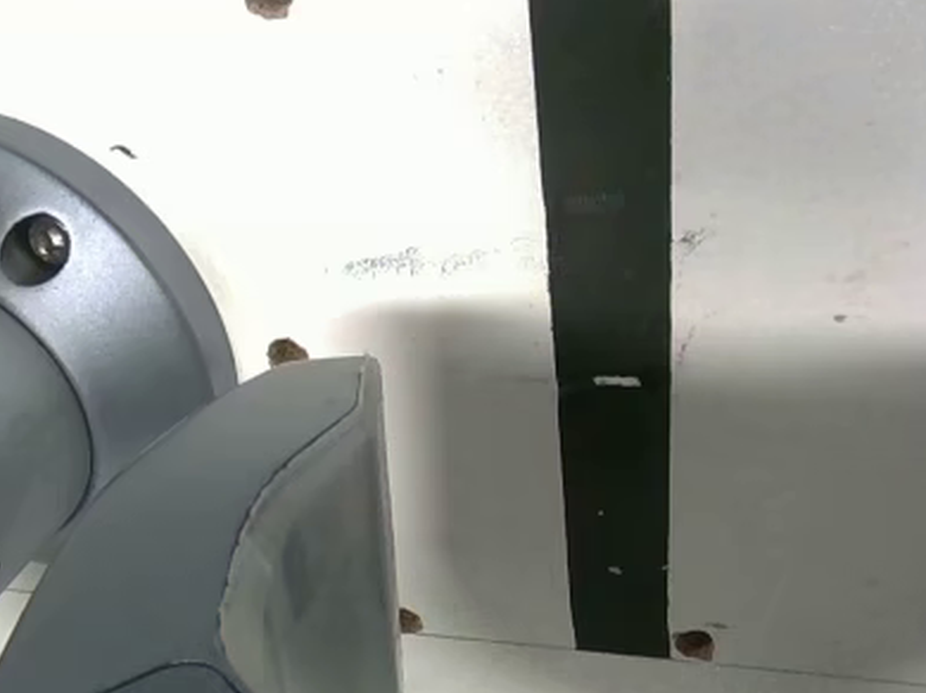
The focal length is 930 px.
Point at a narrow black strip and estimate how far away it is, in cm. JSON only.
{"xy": [606, 309], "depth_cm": 15.8}
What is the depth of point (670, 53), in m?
0.133
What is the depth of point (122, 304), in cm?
17.3
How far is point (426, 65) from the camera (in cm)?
14.4
